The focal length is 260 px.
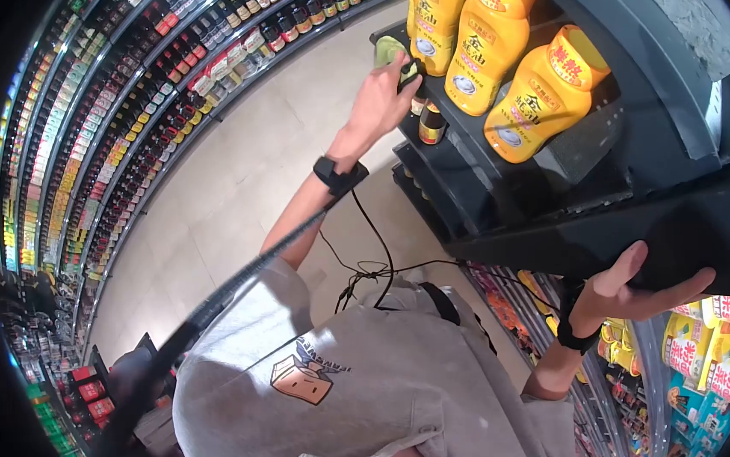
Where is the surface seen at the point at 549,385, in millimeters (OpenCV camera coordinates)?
(253, 227, 255)

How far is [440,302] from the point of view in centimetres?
52.4

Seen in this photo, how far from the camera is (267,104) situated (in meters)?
1.707

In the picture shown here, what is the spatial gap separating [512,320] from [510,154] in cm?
94.5

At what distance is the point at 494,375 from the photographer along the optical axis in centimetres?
29.6

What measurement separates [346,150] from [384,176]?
52.87 inches

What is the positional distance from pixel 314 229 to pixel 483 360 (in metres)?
0.327

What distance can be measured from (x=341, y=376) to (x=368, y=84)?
35.8 cm

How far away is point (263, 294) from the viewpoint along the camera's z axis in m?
0.301

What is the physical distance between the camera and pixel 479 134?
1.093 feet

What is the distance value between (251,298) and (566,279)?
1.259 feet

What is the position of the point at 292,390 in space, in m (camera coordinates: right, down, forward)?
(-0.067, 0.141, 0.194)

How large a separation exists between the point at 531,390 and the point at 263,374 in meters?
0.379

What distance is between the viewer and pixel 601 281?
14.7 cm

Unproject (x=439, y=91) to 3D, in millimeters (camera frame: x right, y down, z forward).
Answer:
(109, -207, 348)

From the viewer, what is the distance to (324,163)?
1.127 ft

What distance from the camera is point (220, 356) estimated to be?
0.189 metres

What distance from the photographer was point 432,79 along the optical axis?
351 millimetres
